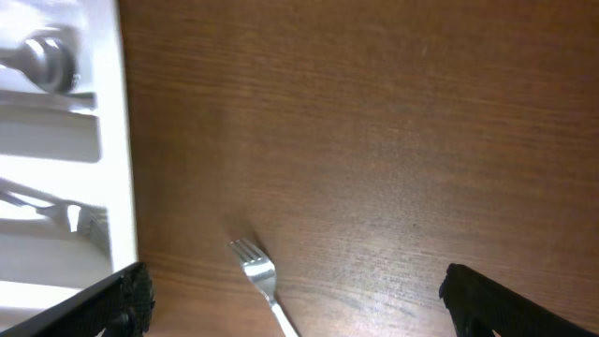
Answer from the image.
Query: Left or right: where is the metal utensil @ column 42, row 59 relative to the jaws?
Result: It's left for the metal utensil @ column 42, row 59.
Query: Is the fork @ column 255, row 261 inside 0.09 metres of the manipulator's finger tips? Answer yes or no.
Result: No.
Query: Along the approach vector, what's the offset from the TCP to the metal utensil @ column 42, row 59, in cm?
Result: Estimated 16.5 centimetres.
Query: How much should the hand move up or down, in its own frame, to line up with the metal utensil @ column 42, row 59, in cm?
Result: Shift 5.1 centimetres up.
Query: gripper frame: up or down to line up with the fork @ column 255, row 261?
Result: It's down in the gripper's frame.
